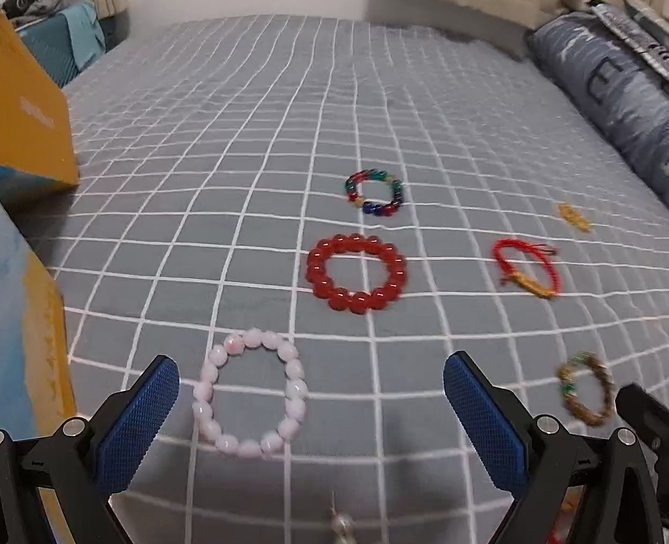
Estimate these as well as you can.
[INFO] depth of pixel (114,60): 625mm
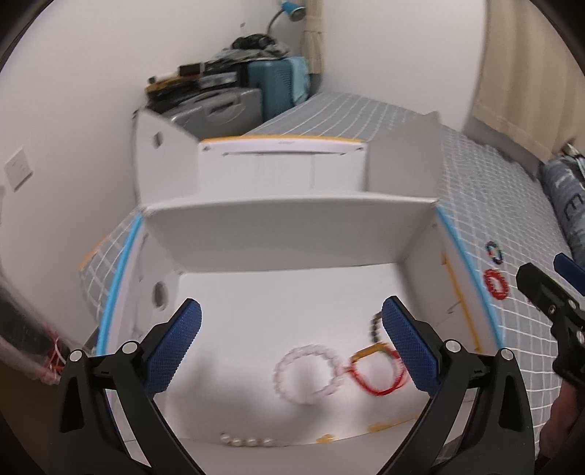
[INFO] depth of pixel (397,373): 208mm
